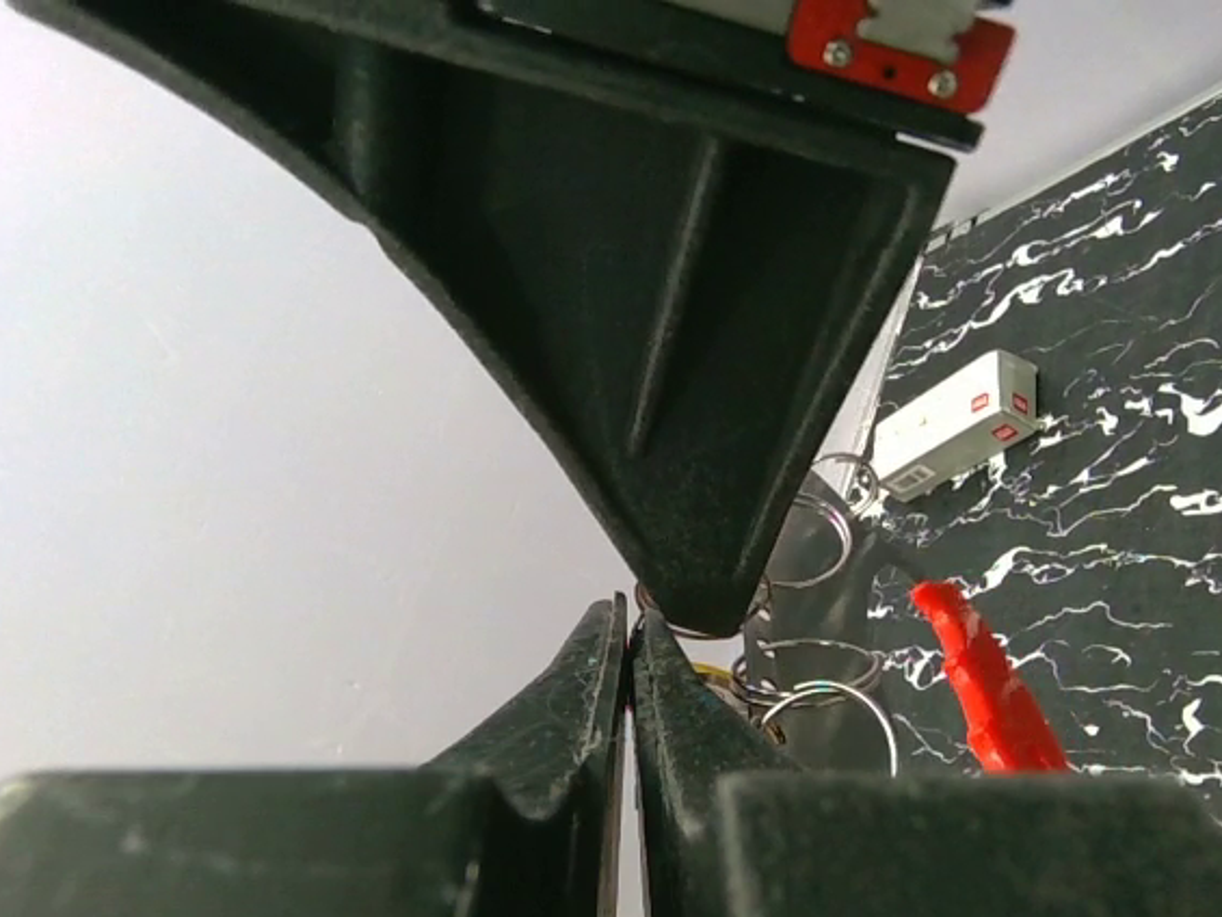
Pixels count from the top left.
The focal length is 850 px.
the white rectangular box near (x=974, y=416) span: 4.7 in
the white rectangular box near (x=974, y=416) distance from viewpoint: 21.0 in
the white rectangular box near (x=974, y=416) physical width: 2.3 in
